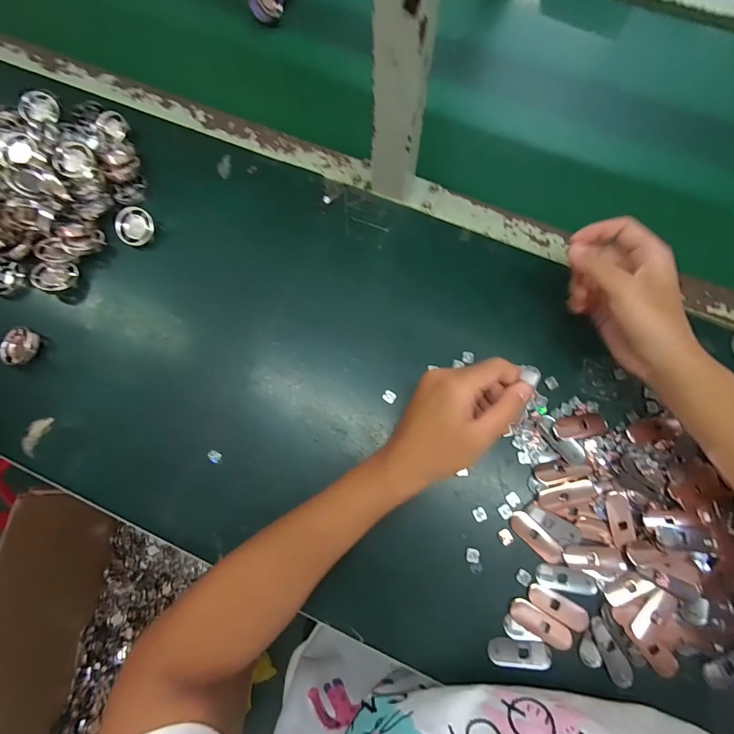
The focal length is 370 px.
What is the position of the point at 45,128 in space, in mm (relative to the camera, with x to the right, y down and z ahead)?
(-368, -273, 425)

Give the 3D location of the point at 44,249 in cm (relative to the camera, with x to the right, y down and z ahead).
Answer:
(-33.2, -12.1, 38.3)

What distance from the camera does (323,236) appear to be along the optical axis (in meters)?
0.41

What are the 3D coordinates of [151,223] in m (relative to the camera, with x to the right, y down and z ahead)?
(-0.228, -0.152, 0.394)

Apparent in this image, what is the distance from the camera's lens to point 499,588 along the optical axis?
0.31m

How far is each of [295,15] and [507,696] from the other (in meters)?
0.77

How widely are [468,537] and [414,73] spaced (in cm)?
37.7

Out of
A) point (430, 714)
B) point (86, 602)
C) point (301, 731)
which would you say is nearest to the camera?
point (430, 714)

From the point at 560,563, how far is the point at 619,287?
23.1cm

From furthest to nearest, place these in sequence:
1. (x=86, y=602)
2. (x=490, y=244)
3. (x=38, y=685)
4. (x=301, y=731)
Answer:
(x=86, y=602), (x=38, y=685), (x=490, y=244), (x=301, y=731)

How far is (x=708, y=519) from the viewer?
1.042 ft

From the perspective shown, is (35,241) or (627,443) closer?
(627,443)

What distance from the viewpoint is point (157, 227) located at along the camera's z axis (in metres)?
0.40

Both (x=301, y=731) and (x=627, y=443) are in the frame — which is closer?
(x=301, y=731)

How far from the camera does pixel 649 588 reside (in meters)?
0.30

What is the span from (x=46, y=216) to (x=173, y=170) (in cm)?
13.4

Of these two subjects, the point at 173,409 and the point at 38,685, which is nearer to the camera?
the point at 173,409

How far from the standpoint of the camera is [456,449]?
263 millimetres

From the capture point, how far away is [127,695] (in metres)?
0.25

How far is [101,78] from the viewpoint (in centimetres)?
47.9

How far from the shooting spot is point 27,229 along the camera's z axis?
404mm

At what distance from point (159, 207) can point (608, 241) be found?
1.483 feet

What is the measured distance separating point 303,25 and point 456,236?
374 mm
